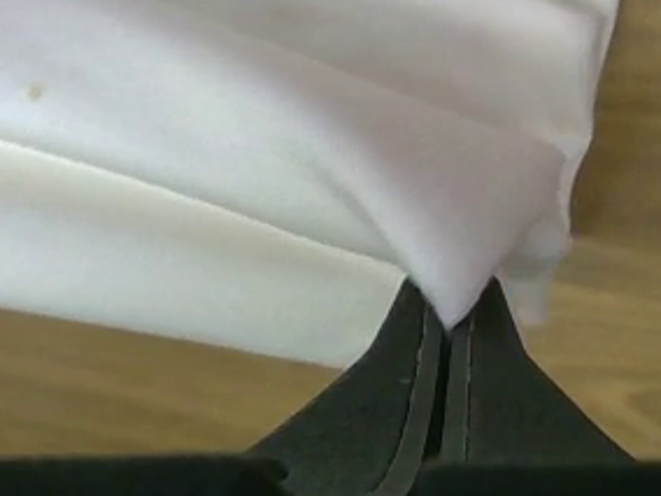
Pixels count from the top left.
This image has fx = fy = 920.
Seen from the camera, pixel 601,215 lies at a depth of 268 millimeters.
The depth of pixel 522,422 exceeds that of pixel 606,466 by 53 millimeters.
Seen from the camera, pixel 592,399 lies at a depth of 290 millimeters.
